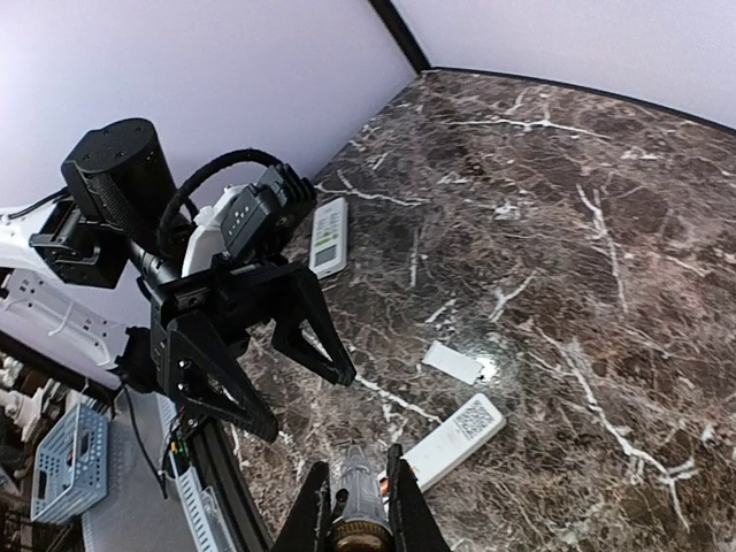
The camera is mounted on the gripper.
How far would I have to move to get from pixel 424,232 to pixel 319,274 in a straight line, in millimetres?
159 mm
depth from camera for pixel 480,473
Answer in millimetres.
303 mm
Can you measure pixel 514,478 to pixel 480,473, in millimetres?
32 mm
